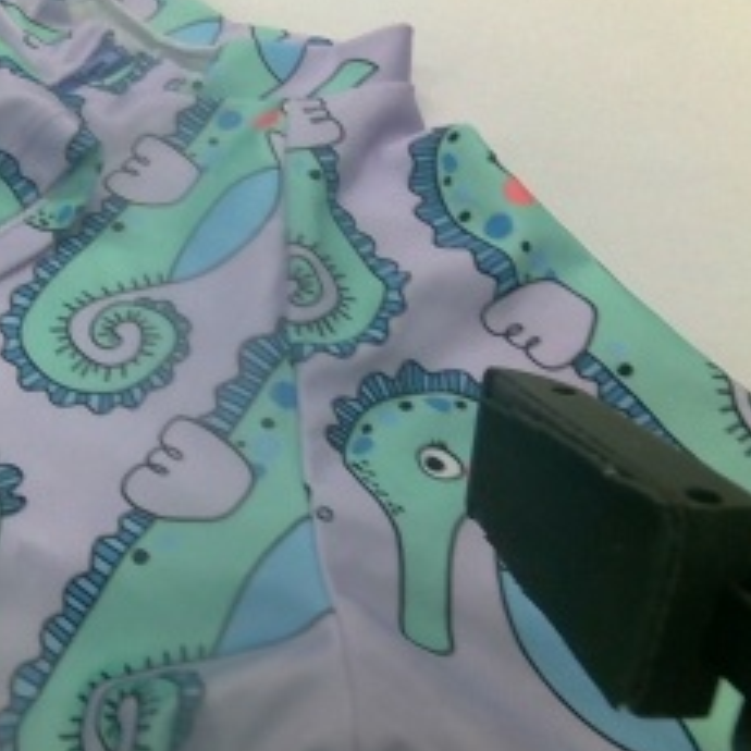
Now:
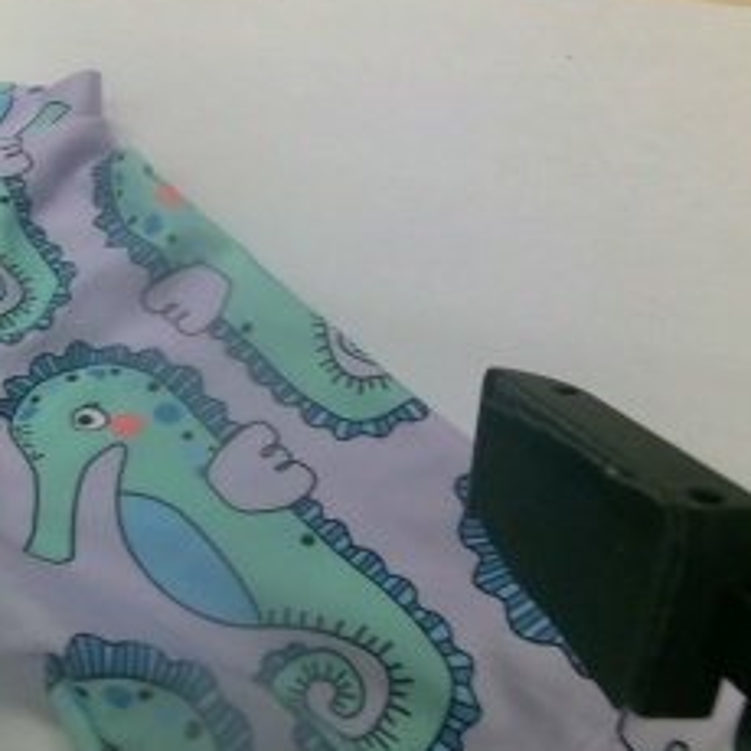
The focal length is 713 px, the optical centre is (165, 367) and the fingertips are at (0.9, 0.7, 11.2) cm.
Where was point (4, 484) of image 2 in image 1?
[358, 541]
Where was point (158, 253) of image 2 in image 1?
[509, 262]
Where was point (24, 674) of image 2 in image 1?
out of view
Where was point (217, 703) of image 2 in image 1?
out of view
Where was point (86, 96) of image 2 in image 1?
[397, 55]
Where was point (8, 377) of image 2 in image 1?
[335, 397]
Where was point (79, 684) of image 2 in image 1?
out of view
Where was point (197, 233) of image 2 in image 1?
[550, 241]
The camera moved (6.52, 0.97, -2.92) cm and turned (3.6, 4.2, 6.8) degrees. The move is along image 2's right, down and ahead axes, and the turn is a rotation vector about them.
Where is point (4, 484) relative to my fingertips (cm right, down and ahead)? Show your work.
In image 1: (358, 541)
Lens distortion: small
Without the rotation = (358, 541) rotated by (-3.6, -4.2, -6.8) degrees = (327, 564)
Shift in x = 327 − 4 = 323 px
Pixels from centre = 327 − 165 = 162 px
Depth = (focal length × move right − pixels from centre × move ahead) ÷ shift = (713 × 6.52 − 162 × (-2.92)) ÷ 323 = (4648.76 − (-473.04)) ÷ 323 = 5121.8 ÷ 323 = 15.9 cm
Right of the camera = (x − centre x) × depth ÷ focal length = (4 − 165) × 15.9 ÷ 713 = -3.6 cm
Down from the camera = (y − centre y) × depth ÷ focal length = (484 − 367) × 15.9 ÷ 713 = 2.6 cm
Offset = (right, down, depth) − fingertips = (-3.6, 2.6, 15.9) − (0.9, 0.7, 11.2) = (-4.5, 1.9, 4.7) cm
Would the fingertips close on that exact spot? no
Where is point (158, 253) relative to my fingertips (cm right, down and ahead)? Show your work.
In image 1: (509, 262)
Lens distortion: small
Without the rotation = (509, 262) rotated by (-3.6, -4.2, -6.8) degrees = (433, 275)
Shift in x = 433 − 158 = 275 px
Pixels from centre = 433 − 165 = 268 px
Depth = (focal length × move right − pixels from centre × move ahead) ÷ shift = (713 × 6.52 − 268 × (-2.92)) ÷ 275 = (4648.76 − (-782.56)) ÷ 275 = 5431.32 ÷ 275 = 19.8 cm
Right of the camera = (x − centre x) × depth ÷ focal length = (158 − 165) × 19.8 ÷ 713 = -0.2 cm
Down from the camera = (y − centre y) × depth ÷ focal length = (253 − 367) × 19.8 ÷ 713 = -3.2 cm
Offset = (right, down, depth) − fingertips = (-0.2, -3.2, 19.8) − (0.9, 0.7, 11.2) = (-1.1, -3.9, 8.6) cm
Would the fingertips close on that exact spot? no
